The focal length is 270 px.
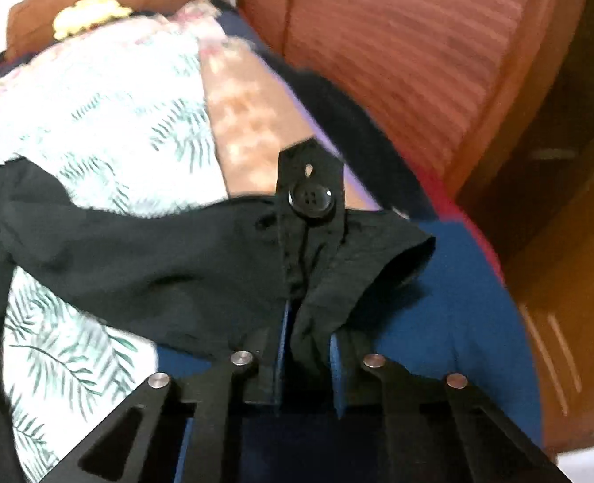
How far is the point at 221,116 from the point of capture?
32.0cm

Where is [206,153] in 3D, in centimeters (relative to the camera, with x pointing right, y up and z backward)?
(-10.5, 10.2, -29.2)

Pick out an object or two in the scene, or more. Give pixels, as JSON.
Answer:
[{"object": "bunched cuff", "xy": [313, 279]}]

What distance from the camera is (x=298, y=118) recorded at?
12.59 inches

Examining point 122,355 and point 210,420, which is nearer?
point 210,420

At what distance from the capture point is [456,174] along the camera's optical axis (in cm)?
29.5

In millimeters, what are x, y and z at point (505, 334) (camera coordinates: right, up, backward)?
(157, -72, -153)

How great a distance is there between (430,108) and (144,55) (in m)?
0.682

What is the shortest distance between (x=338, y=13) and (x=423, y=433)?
609mm

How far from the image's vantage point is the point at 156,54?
457 mm

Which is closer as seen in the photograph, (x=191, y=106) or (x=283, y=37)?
(x=191, y=106)

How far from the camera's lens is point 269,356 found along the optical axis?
3.21 inches

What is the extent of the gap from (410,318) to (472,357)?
0.058 meters

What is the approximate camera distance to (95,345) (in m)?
0.186

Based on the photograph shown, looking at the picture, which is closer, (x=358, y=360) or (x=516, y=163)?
(x=358, y=360)

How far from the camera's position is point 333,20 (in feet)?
1.377

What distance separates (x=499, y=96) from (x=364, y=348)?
292mm

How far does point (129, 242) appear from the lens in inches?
7.63
